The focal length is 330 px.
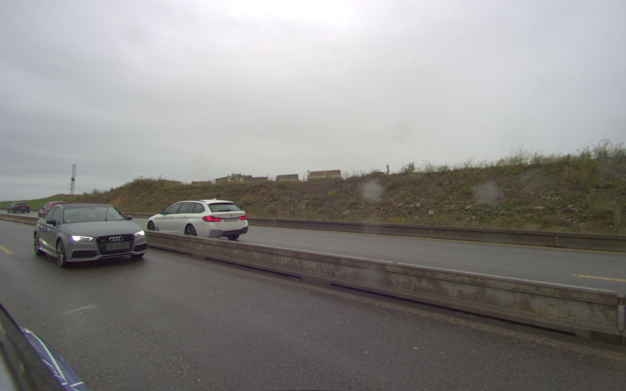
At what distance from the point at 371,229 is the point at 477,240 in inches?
161

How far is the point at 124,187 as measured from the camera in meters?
50.3

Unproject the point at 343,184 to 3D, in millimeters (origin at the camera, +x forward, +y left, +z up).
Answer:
(27629, -2967, 825)

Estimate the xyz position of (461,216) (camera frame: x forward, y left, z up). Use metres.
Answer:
(17.83, -8.43, -1.17)

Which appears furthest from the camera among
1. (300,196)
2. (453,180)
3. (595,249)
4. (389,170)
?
(300,196)

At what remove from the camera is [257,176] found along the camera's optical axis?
114 feet

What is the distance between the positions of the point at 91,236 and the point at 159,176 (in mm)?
41872

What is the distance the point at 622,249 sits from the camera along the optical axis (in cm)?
869

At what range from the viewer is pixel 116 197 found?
168 ft

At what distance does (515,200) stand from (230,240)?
15.9 meters

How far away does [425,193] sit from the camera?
21389 mm

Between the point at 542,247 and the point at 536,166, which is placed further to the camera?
the point at 536,166

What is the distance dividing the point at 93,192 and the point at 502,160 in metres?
70.4

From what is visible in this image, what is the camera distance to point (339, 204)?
82.2 ft

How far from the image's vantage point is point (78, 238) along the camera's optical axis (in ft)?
25.0

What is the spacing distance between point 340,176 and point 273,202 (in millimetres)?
6620

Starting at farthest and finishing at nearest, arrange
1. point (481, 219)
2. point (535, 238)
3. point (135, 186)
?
point (135, 186), point (481, 219), point (535, 238)

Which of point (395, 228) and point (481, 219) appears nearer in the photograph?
point (395, 228)

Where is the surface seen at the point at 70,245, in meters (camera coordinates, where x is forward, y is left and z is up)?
(7.49, 5.47, -1.14)

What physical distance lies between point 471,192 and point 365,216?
656cm

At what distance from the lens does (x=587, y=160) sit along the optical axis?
56.4 feet

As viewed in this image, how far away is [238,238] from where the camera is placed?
923 cm

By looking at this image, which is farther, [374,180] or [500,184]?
[374,180]
